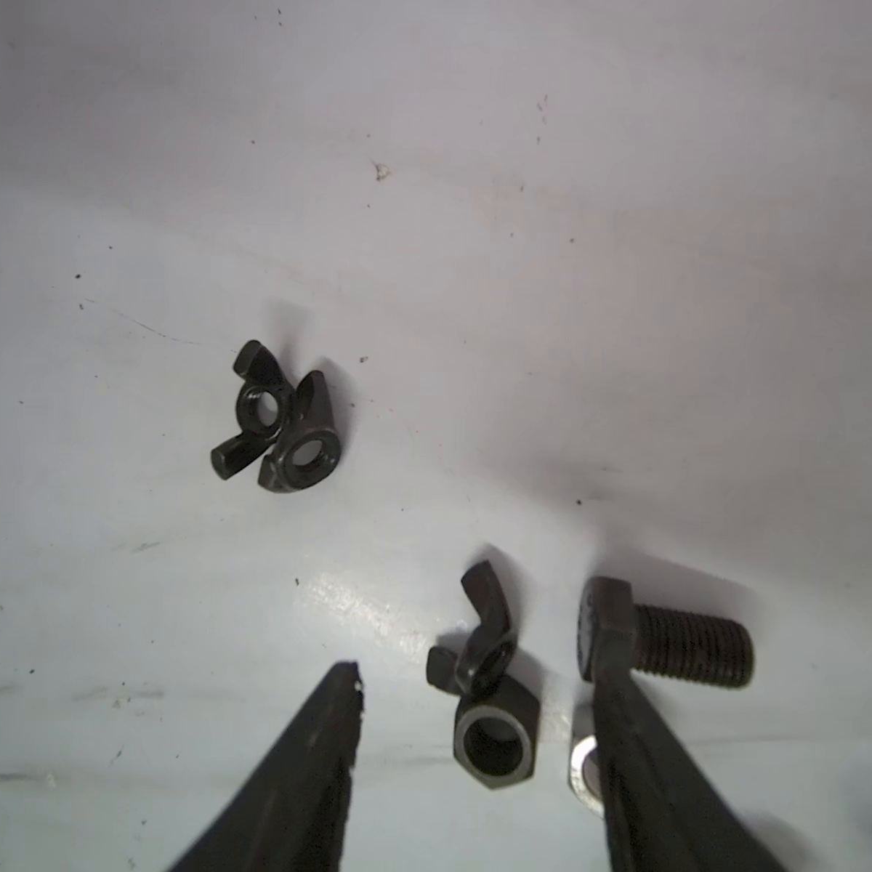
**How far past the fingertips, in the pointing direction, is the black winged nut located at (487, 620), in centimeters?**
~3.6 centimeters

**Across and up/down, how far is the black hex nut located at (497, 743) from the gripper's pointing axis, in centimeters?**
0.6 centimeters to the right, 5.6 centimeters down

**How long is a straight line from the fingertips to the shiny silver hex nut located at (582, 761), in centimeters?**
~6.1 centimeters

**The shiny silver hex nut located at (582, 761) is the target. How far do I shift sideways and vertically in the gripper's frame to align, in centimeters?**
2.9 centimeters to the right, 5.0 centimeters down

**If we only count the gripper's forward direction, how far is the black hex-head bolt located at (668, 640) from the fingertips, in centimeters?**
~2.3 centimeters

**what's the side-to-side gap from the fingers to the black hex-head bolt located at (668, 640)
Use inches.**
1.8 inches to the right

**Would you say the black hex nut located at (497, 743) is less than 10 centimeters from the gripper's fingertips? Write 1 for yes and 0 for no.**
1

